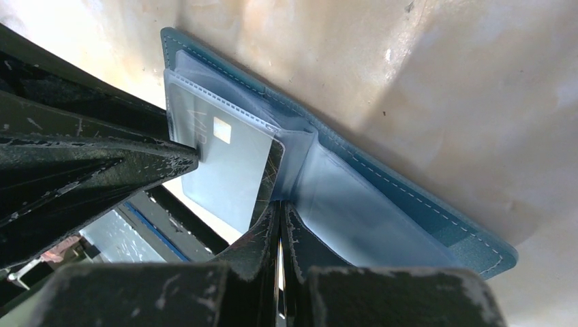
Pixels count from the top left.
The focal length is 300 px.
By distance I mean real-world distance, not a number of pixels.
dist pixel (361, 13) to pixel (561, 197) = 7.3 cm
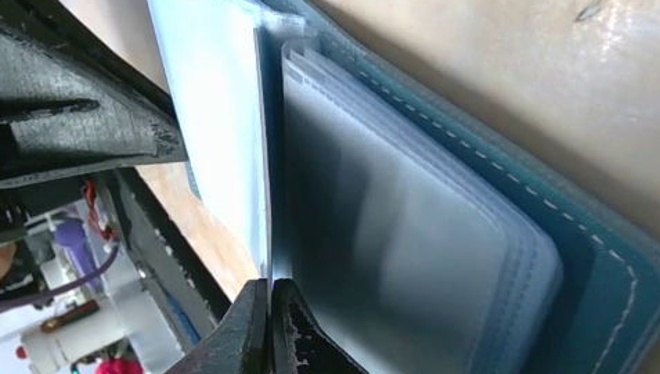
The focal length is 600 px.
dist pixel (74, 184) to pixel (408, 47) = 45.3 cm
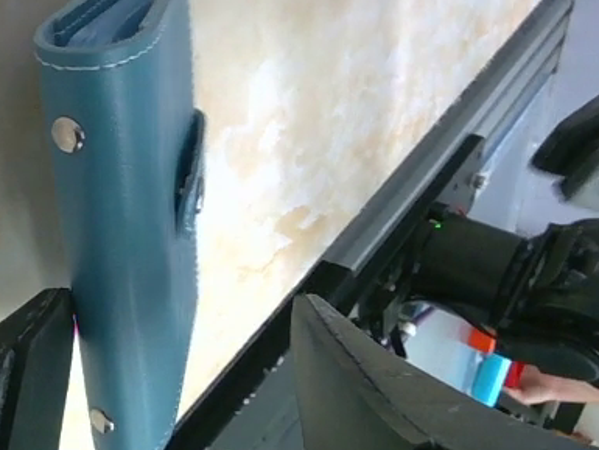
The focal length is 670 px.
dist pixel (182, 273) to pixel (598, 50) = 61.0 cm
